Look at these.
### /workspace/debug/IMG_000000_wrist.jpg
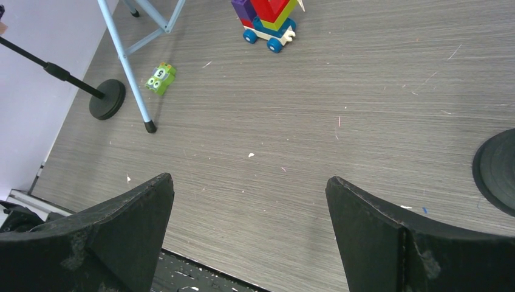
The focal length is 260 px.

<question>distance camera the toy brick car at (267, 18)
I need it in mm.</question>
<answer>Estimated at 436 millimetres.</answer>
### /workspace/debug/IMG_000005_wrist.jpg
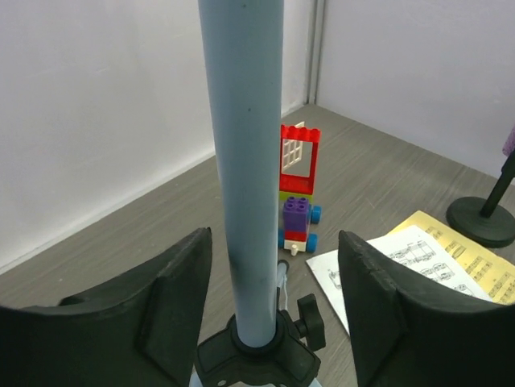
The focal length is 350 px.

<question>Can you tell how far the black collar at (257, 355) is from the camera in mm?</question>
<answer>Roughly 163 millimetres from the viewpoint.</answer>
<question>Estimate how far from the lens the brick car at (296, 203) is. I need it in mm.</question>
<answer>488 millimetres or so.</answer>
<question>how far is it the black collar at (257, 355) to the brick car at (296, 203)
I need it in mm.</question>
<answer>Best guess: 336 millimetres.</answer>
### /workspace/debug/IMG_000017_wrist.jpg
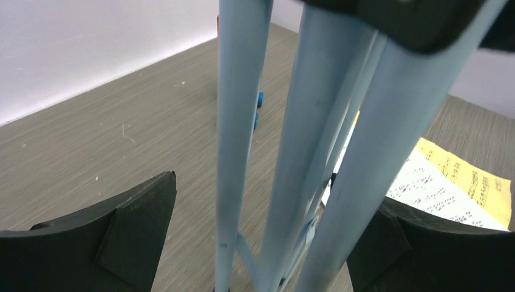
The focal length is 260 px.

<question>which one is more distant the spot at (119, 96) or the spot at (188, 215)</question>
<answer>The spot at (119, 96), by depth.</answer>
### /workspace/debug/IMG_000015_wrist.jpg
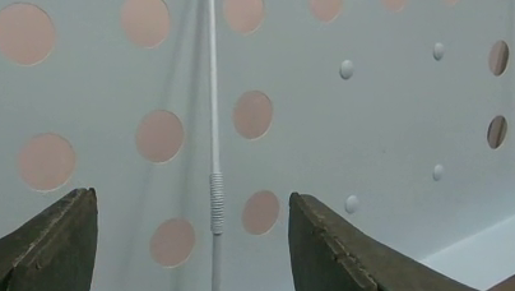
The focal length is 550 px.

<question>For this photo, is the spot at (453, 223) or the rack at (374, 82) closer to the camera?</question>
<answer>That's the rack at (374, 82).</answer>
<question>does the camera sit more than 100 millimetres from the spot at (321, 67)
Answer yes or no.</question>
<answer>Yes</answer>
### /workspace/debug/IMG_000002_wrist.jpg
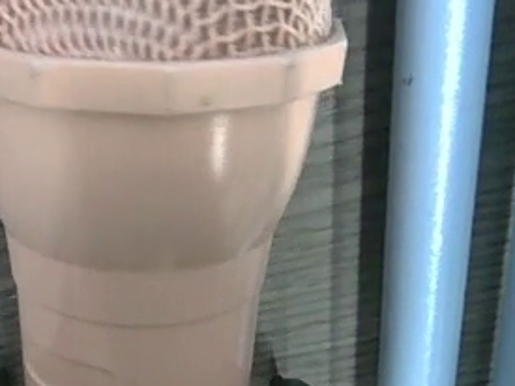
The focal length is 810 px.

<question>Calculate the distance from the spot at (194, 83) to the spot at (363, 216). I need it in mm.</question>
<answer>Looks like 62 millimetres.</answer>
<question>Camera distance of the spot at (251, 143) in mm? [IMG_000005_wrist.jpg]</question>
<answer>I'd say 92 millimetres.</answer>
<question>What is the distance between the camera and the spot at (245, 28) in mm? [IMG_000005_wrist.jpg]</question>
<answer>About 74 millimetres.</answer>
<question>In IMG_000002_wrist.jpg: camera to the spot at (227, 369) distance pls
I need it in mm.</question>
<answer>The spot at (227, 369) sits about 117 millimetres away.</answer>
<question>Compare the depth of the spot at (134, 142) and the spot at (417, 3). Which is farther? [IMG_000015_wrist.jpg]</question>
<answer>The spot at (417, 3) is further.</answer>
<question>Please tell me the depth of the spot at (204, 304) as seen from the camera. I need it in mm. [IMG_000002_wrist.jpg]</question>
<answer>Estimated at 108 millimetres.</answer>
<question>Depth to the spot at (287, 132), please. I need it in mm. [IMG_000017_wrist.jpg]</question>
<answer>Estimated at 79 millimetres.</answer>
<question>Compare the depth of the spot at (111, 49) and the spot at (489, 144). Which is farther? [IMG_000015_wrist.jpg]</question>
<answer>Probably the spot at (489, 144).</answer>
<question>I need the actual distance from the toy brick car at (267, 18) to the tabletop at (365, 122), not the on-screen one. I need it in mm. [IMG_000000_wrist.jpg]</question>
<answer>It comes to 232 millimetres.</answer>
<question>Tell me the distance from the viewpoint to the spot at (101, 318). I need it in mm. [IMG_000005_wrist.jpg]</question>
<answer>It's about 59 millimetres away.</answer>
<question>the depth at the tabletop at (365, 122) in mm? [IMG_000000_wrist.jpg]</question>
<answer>Around 392 millimetres.</answer>
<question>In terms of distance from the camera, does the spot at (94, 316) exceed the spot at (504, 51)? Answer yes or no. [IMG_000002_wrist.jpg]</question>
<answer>No</answer>
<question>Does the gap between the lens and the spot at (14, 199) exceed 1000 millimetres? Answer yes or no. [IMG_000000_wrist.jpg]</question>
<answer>No</answer>
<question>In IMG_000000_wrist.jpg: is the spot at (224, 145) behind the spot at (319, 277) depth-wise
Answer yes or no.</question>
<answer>Yes</answer>
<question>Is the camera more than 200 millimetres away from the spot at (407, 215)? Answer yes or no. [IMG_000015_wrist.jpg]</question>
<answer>Yes</answer>
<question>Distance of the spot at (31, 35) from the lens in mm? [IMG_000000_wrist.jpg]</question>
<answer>The depth is 687 millimetres.</answer>
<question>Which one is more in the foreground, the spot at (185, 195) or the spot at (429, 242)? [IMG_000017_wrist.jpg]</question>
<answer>The spot at (429, 242) is nearer the lens.</answer>
